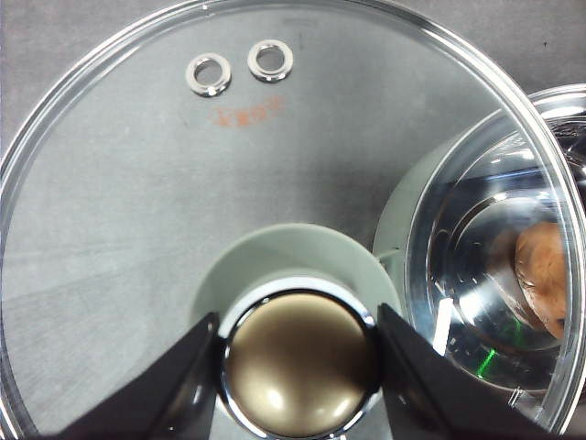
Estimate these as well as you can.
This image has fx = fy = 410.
Relative to the camera, the surface at x=536, y=369 sits at a depth of 33 centimeters.
Relative to the camera, the surface at x=146, y=143 sits at a depth of 42 centimeters.
Relative to the camera, the surface at x=374, y=192 sits at a depth of 40 centimeters.
Relative to the camera, the surface at x=504, y=409 sits at a depth of 7 centimeters.
Relative to the camera, the surface at x=254, y=346 sits at a depth of 10 centimeters.
Relative to the camera, the surface at x=410, y=148 sits at a depth of 40 centimeters.
Relative to the camera, the surface at x=135, y=196 sits at a depth of 41 centimeters.
